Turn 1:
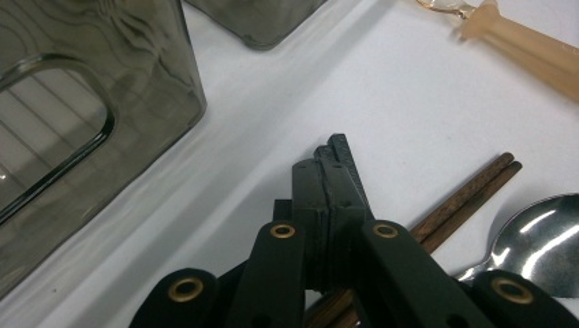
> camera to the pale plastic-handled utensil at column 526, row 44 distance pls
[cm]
Roughly 14.9 cm from the viewpoint.
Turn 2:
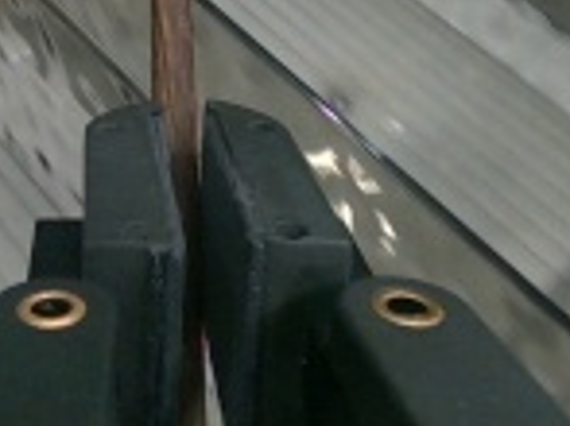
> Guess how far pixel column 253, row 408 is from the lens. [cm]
Maybe 8.4 cm.
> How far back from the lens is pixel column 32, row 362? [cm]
About 6.3 cm from the camera.
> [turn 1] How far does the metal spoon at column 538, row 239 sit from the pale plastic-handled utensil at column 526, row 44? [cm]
Straight line: 10.0 cm.
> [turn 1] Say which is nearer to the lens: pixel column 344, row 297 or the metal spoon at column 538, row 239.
Pixel column 344, row 297 is nearer the lens.
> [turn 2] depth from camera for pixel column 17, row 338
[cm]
I'd say 6.6 cm.
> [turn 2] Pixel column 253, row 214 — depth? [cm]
It's roughly 8.4 cm from the lens.
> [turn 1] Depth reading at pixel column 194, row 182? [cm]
11.8 cm.
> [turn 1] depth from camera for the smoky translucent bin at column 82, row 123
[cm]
Around 12.0 cm.
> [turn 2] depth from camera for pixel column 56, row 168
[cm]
It's roughly 24.5 cm from the lens.
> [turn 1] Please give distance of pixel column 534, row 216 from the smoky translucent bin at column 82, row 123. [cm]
Roughly 18.3 cm in a straight line.
